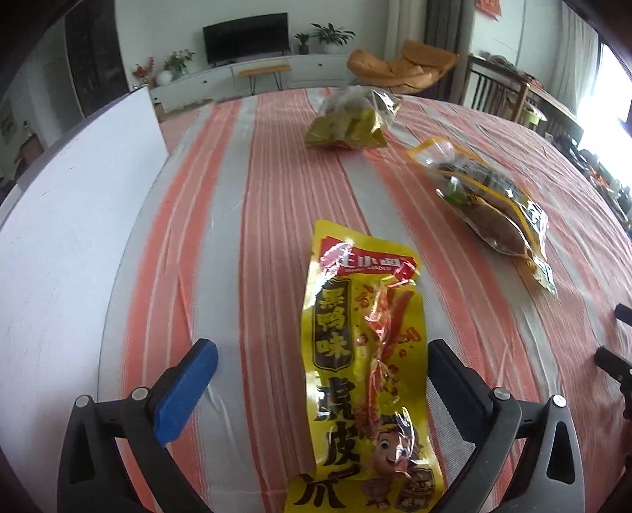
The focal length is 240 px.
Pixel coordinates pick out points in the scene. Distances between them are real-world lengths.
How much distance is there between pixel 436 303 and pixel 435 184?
4.95 inches

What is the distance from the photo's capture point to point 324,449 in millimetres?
76

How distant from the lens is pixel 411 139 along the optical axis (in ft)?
0.82

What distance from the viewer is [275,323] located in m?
0.12

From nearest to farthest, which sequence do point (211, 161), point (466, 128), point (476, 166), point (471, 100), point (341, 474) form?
point (341, 474)
point (476, 166)
point (211, 161)
point (466, 128)
point (471, 100)

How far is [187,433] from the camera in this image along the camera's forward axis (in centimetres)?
8.6

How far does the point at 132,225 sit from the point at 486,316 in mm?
280

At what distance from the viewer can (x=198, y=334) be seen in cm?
11.8

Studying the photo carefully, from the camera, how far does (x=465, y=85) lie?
4.684 feet

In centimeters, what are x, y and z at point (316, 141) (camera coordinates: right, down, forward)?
(-0.2, -12.8, 21.9)

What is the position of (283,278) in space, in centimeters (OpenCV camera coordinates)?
(-2.0, 0.5, 13.9)

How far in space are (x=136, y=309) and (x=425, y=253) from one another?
195 millimetres

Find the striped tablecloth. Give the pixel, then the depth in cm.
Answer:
(245,221), 16.5 cm

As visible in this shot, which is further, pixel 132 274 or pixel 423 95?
pixel 423 95

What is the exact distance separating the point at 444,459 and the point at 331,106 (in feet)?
1.00

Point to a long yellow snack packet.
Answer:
[363,375]

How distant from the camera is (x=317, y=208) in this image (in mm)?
173

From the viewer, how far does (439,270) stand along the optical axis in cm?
14.5

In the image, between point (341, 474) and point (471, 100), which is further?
point (471, 100)
